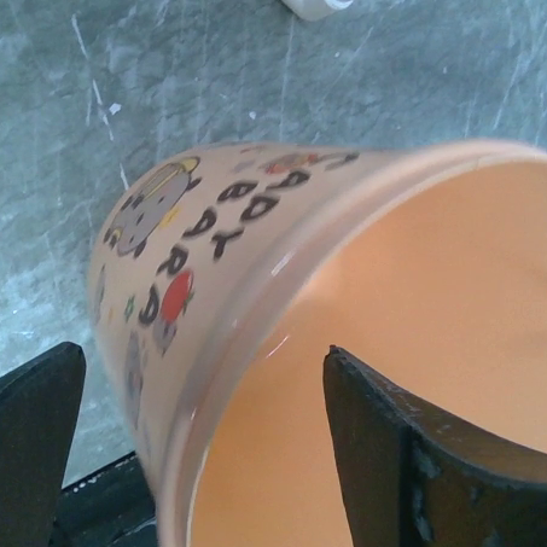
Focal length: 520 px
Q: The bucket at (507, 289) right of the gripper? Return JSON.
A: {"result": true}
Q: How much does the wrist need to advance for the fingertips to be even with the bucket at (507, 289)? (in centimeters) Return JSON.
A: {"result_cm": 9.4}
